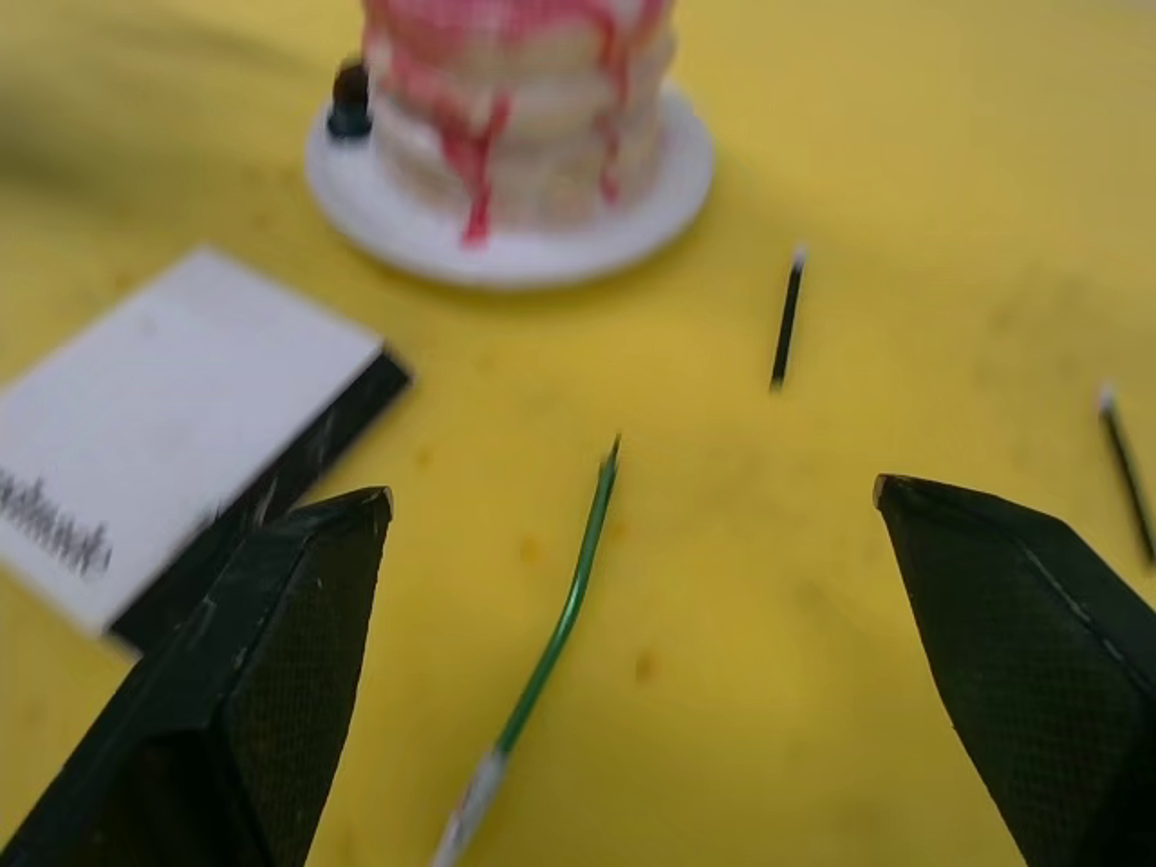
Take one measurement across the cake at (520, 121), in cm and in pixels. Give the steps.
True size: about 7.4 cm
Opposite edges: (374, 121), (661, 121)
Size in pixels = 661 - 374 = 287 px
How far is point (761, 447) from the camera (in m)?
0.166
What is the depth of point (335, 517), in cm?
8.1
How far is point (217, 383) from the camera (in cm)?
16.7
